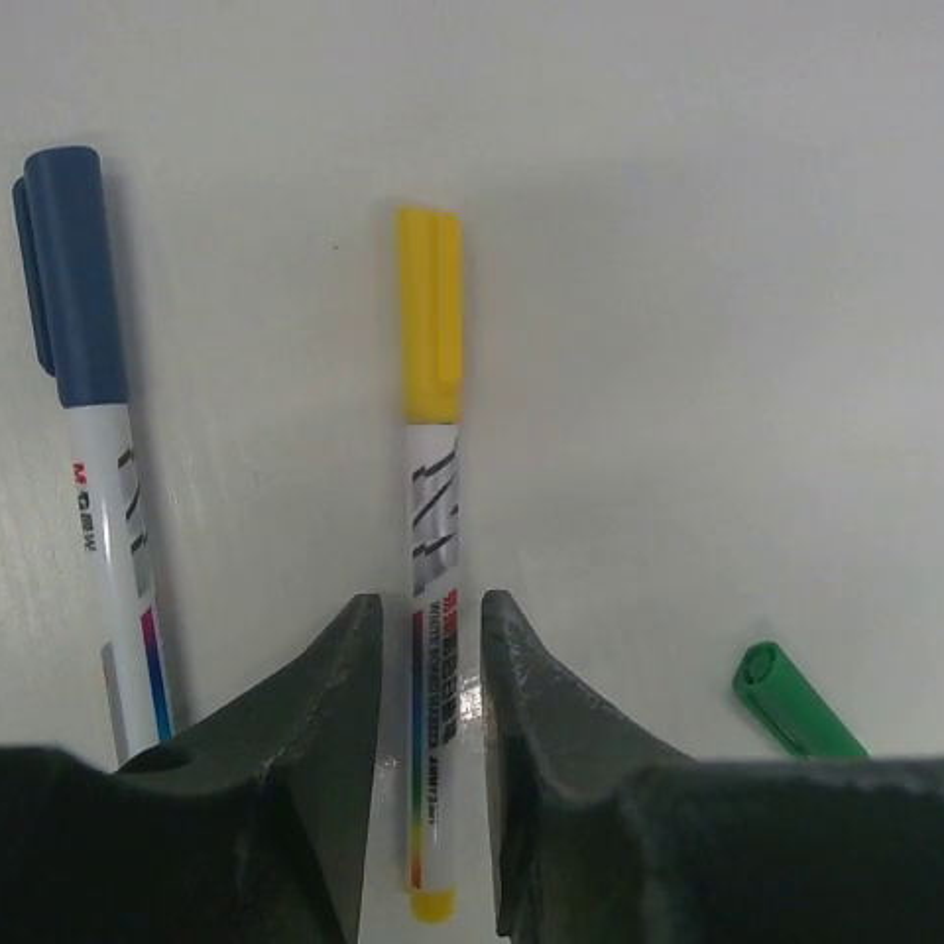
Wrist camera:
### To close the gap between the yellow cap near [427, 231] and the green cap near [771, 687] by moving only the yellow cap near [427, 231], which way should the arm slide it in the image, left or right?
Right.

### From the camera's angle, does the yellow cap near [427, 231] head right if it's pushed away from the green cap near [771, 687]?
No.

